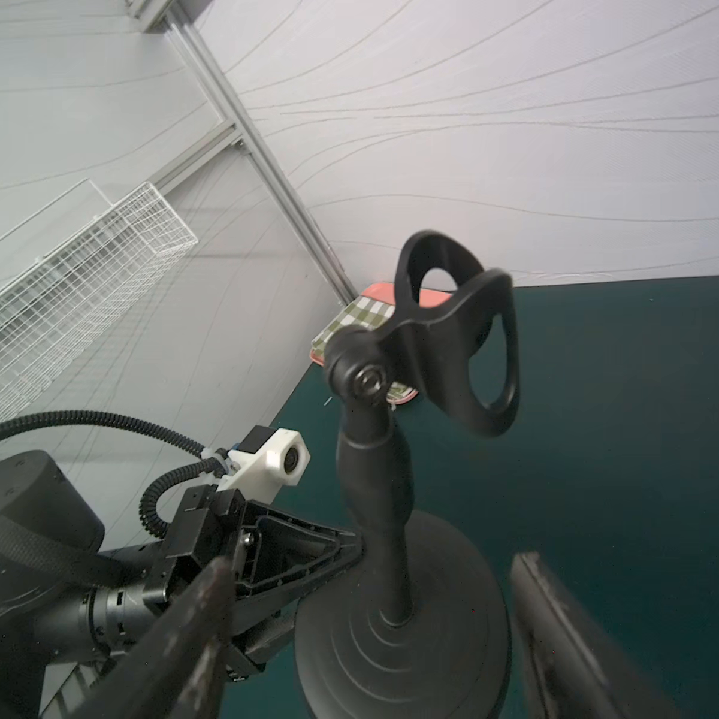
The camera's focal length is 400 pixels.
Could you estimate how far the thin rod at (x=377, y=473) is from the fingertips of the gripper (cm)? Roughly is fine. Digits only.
4
